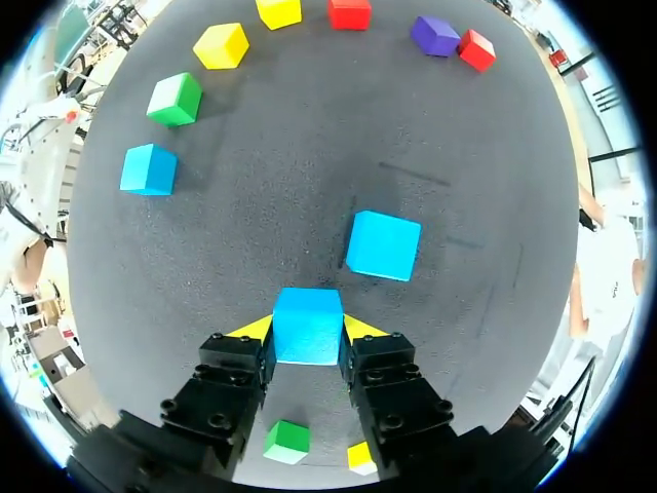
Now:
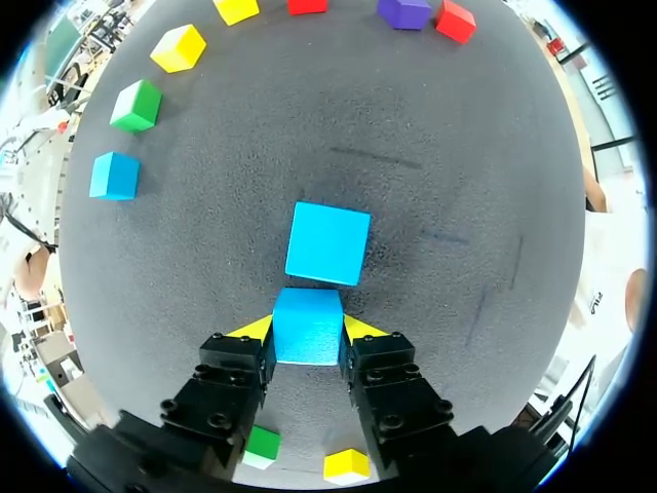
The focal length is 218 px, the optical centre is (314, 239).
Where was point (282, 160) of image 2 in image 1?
[337, 170]
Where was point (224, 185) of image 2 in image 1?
[279, 188]
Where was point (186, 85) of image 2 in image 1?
[229, 84]
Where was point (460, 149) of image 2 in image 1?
[480, 169]
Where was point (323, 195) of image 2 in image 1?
[373, 204]
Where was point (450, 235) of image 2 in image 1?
[470, 242]
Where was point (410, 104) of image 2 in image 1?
[442, 128]
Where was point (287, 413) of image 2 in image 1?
[322, 405]
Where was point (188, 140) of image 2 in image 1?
[236, 140]
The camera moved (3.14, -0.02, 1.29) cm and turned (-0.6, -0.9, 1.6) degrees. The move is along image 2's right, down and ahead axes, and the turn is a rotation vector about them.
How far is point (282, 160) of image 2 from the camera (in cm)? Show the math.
Same point in image 1: (337, 170)
Lens distortion: small
With the camera's turn undone = (337, 170) rotated by (0.6, 0.9, -1.6) degrees = (339, 167)
Parallax in x = 339 − 282 = 57 px
Pixels from centre = 339 − 314 = 25 px
Depth = (focal length × move right − pixels from centre × move ahead) / parallax = (218 × 3.14 − 25 × 1.29) / 57 = (684.52 − 32.25) / 57 = 652.27 / 57 = 11.4 cm
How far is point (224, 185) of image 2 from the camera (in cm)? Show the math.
Same point in image 1: (279, 188)
Lens distortion: too large to triangulate
Depth by eye ≈ 11.4 cm
